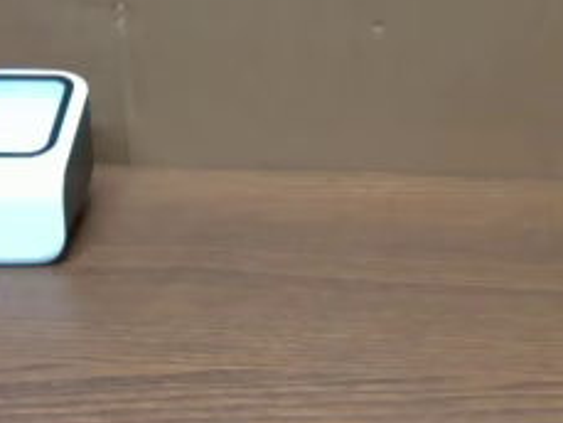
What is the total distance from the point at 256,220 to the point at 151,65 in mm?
153

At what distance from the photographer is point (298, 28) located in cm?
59.6

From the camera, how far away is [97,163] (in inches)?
25.94

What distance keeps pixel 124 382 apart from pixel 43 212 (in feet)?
0.455

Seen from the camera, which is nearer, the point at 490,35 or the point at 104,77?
the point at 490,35

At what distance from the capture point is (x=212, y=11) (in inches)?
23.51

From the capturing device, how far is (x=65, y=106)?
53.5cm

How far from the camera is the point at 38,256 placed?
509 mm

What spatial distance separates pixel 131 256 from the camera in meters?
0.522

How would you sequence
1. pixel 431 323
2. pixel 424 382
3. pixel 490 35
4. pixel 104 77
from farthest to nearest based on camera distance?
pixel 104 77 → pixel 490 35 → pixel 431 323 → pixel 424 382

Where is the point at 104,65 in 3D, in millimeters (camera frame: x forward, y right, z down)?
(625, -133, -112)

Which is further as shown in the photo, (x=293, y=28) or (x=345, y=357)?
(x=293, y=28)

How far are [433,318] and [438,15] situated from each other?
0.245 m

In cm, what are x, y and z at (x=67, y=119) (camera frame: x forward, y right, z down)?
(52.7, -13.5, -5.9)

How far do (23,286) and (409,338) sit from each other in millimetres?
230

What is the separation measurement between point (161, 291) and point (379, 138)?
232mm

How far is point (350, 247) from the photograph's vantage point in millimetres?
527

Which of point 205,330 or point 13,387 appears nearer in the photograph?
point 13,387

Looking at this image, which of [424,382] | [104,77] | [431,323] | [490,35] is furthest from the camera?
[104,77]

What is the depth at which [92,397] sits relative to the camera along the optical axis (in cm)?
39.6

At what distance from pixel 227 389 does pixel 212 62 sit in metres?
0.296

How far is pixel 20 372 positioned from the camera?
416mm

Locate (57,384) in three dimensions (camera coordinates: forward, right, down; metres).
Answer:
(0.407, -0.109, 0.086)
